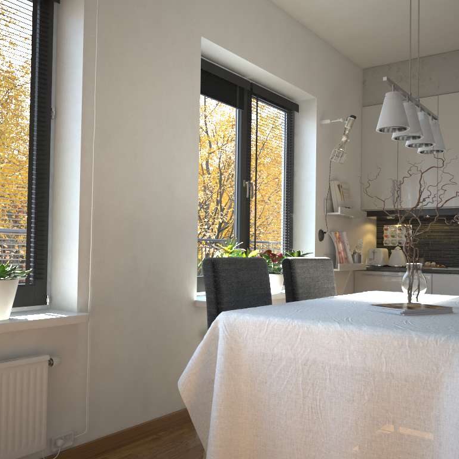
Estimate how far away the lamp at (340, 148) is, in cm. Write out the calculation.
Opposite edges: (341, 118), (341, 163)
Real size ~ 37.3 cm
Apparent size = 163 - 118 = 45 px
Focal length ~ 530 px
Depth = focal length * real size / apparent size = 530 * 37.3 / 45 = 439.3 cm
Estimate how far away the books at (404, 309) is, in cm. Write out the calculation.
Opposite edges: (367, 309), (452, 309)
Real size ~ 33.9 cm
Apparent size = 452 - 367 = 85 px
Depth = focal length * real size / apparent size = 530 * 33.9 / 85 = 211.4 cm
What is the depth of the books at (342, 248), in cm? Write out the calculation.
Opposite edges: (332, 231), (339, 269)
Real size ~ 33.8 cm
Apparent size = sqrt((339 - 332)**2 + (269 - 231)**2) = 39 px
Depth = focal length * real size / apparent size = 530 * 33.8 / 39 = 459.3 cm
